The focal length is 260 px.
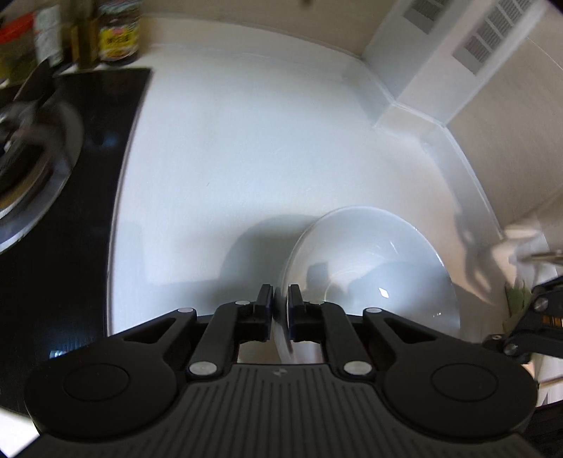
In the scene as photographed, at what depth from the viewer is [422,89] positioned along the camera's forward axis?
34.4cm

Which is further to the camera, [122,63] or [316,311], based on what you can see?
[122,63]

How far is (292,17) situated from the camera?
335 mm

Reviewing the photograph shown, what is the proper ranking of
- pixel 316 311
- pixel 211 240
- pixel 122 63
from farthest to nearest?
pixel 122 63 → pixel 211 240 → pixel 316 311

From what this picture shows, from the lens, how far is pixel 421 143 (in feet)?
1.461

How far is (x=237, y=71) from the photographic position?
0.341m

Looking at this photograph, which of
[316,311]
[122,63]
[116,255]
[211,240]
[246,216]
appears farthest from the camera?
[122,63]

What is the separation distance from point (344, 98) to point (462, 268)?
339 millimetres

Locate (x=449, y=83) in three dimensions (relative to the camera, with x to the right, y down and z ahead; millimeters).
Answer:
(285, -251, 328)

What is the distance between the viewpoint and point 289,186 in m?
0.268

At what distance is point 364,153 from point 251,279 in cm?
24.8

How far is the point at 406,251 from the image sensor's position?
19.9 cm

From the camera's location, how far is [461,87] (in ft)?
1.095

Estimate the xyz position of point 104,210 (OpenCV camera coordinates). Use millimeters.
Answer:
(-144, -17, 179)

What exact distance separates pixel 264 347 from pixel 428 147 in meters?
0.472

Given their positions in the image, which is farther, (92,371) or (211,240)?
(211,240)

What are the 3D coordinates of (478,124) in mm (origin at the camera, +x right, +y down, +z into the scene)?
(353, -191, 349)

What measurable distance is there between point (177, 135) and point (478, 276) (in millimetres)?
463

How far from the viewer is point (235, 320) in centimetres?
8.9

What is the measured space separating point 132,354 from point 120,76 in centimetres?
35.4

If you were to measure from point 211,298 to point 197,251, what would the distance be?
0.039 meters

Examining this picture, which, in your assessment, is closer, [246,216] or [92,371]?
[92,371]

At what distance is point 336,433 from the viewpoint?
1.59 inches
